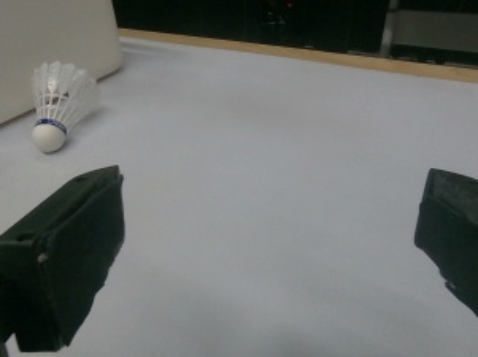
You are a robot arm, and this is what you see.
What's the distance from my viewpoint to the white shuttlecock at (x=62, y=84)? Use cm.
31.1
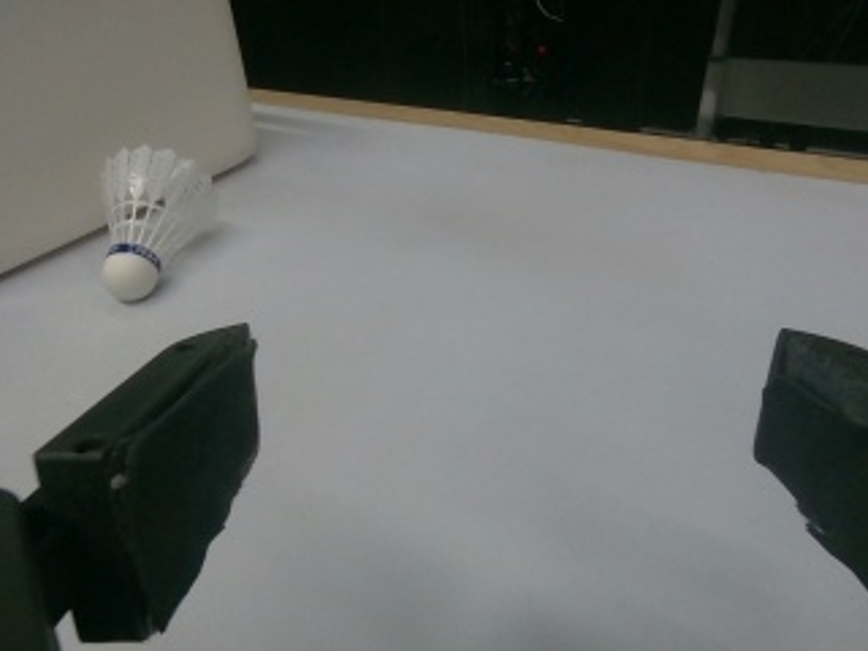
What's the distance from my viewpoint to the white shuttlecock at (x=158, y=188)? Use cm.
31.2
